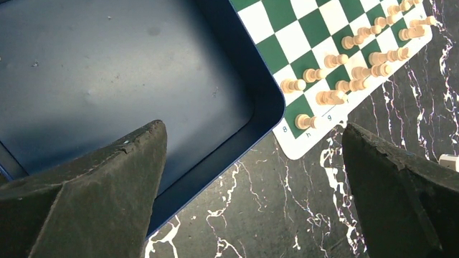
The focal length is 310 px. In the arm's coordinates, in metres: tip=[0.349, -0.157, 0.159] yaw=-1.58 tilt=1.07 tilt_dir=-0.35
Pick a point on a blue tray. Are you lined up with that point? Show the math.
Blue tray: pixel (106, 44)
Where the gripper would land if lowered straight down: (169, 124)
Gap right in the image ≈ -0.054 m
Gap up in the image ≈ 0.064 m
Image right, in the arm's axes = (cos(yaw), sin(yaw)) = (cos(-1.58), sin(-1.58)) = (-0.009, -1.000)
Image up, in the arm's axes = (-sin(yaw), cos(yaw)) = (1.000, -0.009)
Move = gap right × image right + gap up × image up = -0.054 × (-0.009, -1.000) + 0.064 × (1.000, -0.009) = (0.064, 0.053) m
Goal = tip + move = (0.349, -0.157) + (0.064, 0.053) = (0.413, -0.104) m
Length of the move = √(0.064² + 0.053²) = 0.083 m
Lined up (within 0.02 m)? 0.083 ≥ 0.02, so no
